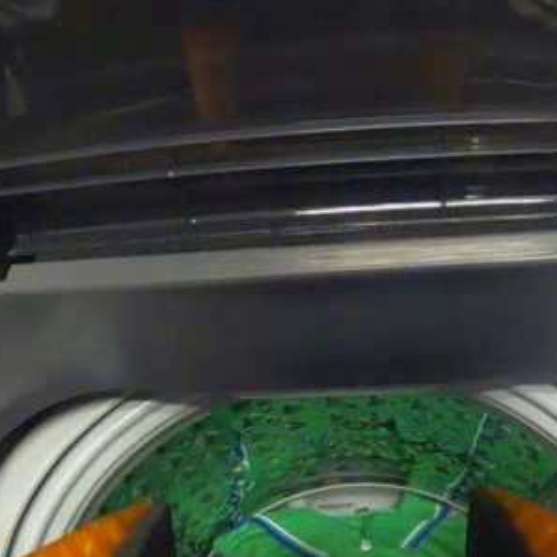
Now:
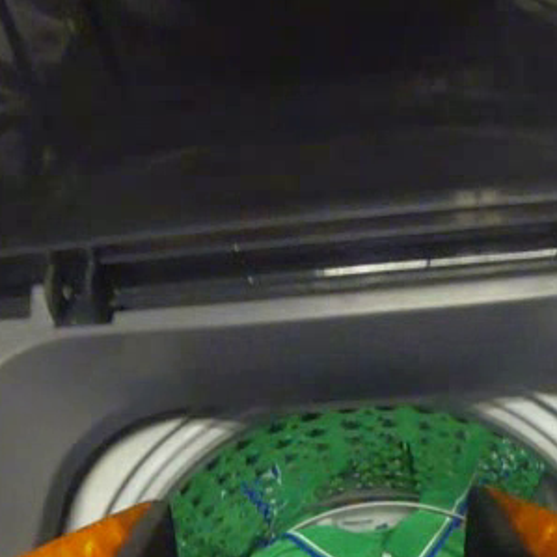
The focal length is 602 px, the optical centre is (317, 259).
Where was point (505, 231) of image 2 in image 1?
[552, 166]
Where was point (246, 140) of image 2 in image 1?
[198, 24]
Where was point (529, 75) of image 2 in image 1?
out of view
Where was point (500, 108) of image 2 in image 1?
out of view
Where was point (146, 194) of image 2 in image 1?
[62, 102]
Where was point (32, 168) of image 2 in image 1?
out of view
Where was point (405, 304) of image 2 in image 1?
[413, 259]
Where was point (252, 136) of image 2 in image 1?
[206, 18]
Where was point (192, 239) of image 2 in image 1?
[123, 163]
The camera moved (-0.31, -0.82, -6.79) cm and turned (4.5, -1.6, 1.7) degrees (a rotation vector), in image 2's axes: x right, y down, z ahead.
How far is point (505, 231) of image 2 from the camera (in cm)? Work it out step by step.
Same point in image 1: (552, 166)
Lens distortion: too large to triangulate
Estimated depth ≈ 23.4 cm
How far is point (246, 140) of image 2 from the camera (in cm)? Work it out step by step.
Same point in image 1: (198, 24)
Lens distortion: too large to triangulate
Estimated depth ≈ 22.0 cm
